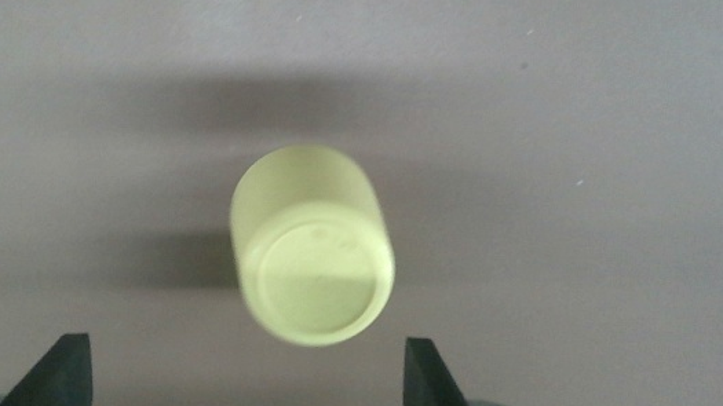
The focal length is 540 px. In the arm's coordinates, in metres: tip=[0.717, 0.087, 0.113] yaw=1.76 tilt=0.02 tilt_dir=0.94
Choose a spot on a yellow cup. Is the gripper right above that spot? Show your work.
Yellow cup: pixel (307, 229)
Spot straight below the gripper: (256, 308)
Gap right in the picture ≈ 0.019 m
Gap up in the picture ≈ 0.030 m
Picture right, in the arm's axes = (cos(yaw), sin(yaw)) = (cos(1.76), sin(1.76)) = (-0.188, 0.982)
Picture up, in the arm's axes = (-sin(yaw), cos(yaw)) = (-0.982, -0.188)
Move = gap right · picture right + gap up · picture up = 0.019 · (-0.188, 0.982) + 0.030 · (-0.982, -0.188) = (-0.033, 0.013) m
New position = tip + move = (0.717, 0.087) + (-0.033, 0.013) = (0.684, 0.100) m
Distance to move = √((-0.033)² + 0.013²) = 0.035 m
Lined up (within 0.02 m)? 0.035 ≥ 0.02, so no
